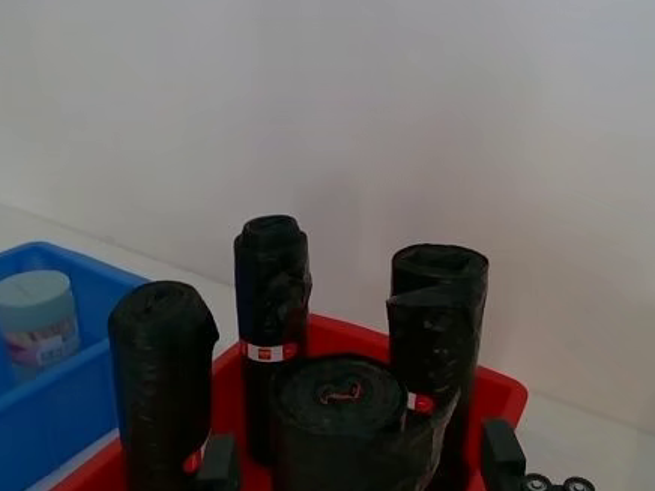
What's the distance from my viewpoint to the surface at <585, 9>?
34.4 cm

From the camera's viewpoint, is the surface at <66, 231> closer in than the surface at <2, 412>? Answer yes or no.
No

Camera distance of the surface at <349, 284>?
50.9 cm

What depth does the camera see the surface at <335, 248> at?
50.4 cm

